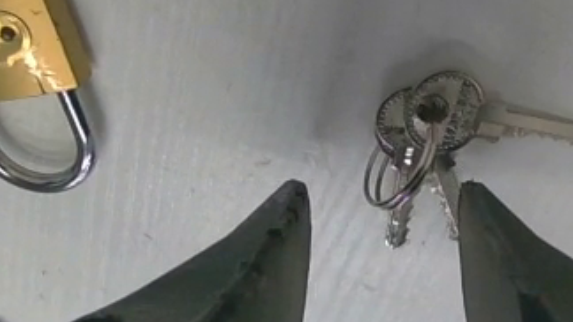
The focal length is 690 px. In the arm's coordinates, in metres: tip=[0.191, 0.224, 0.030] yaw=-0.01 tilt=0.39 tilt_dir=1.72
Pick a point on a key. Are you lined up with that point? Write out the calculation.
Key: pixel (453, 92)
Spot straight below the gripper: (388, 167)
Offset right in the picture ≈ 0.015 m
Offset up in the picture ≈ 0.020 m
Picture right, in the arm's axes = (cos(yaw), sin(yaw)) = (cos(-0.01), sin(-0.01)) = (1.000, -0.010)
Picture up, in the arm's axes = (-sin(yaw), cos(yaw)) = (0.010, 1.000)
Move = offset right × picture right + offset up × picture up = 0.015 × (1.000, -0.010) + 0.020 × (0.010, 1.000) = (0.015, 0.020) m
New position = tip + move = (0.191, 0.224) + (0.015, 0.020) = (0.206, 0.244) m
Length of the move = √(0.015² + 0.020²) = 0.025 m
Lined up (within 0.02 m)? 0.025 ≥ 0.02, so no
